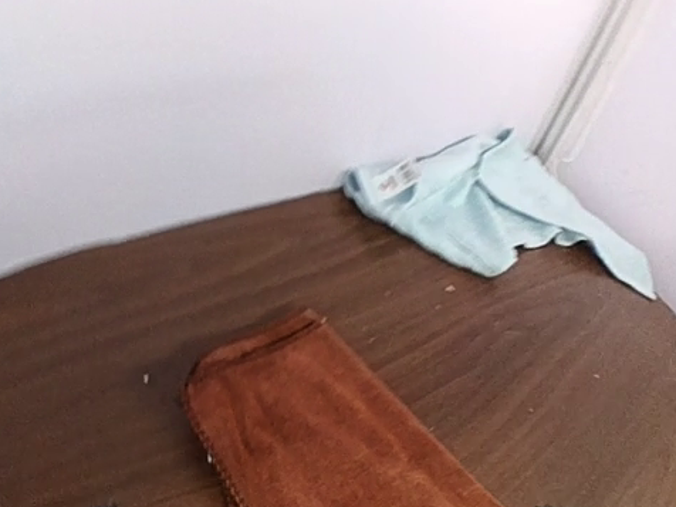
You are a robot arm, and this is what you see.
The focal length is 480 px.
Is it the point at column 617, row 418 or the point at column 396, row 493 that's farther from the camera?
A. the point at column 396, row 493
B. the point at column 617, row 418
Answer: B
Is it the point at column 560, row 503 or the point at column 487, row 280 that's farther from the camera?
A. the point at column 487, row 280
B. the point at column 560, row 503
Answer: A
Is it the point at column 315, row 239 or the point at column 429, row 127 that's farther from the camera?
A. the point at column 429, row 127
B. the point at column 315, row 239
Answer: A
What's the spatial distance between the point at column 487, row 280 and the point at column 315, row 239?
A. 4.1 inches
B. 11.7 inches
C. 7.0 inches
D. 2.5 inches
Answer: C
